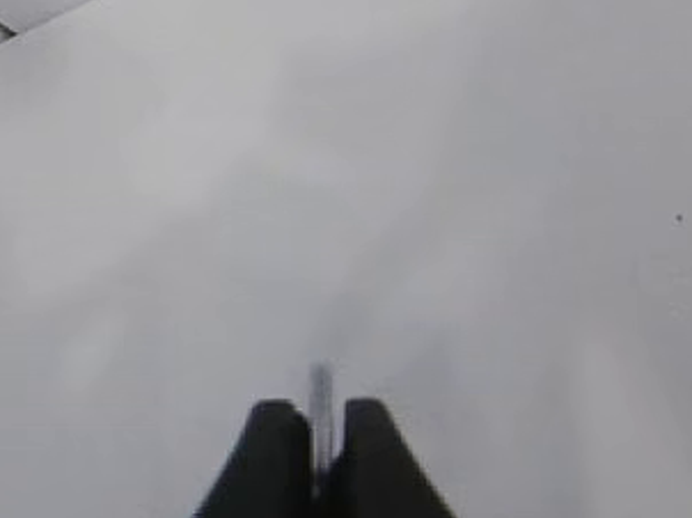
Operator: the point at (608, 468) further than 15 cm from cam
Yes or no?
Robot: Yes.
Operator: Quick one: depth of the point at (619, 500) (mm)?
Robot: 239 mm.
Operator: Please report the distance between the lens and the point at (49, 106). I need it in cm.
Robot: 36.6 cm.
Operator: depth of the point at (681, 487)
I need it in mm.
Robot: 234 mm.
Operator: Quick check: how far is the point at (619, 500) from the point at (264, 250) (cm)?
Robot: 11.7 cm.
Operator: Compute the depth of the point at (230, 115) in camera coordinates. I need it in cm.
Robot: 32.8 cm.
